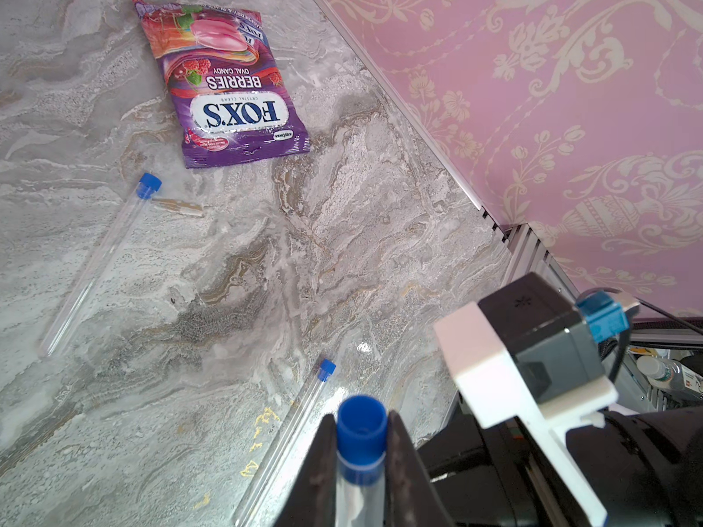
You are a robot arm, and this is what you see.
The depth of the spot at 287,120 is 336mm.
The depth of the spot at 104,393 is 253mm.
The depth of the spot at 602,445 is 140mm.
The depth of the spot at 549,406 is 99mm.
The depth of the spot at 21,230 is 245mm.
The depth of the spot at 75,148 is 268mm.
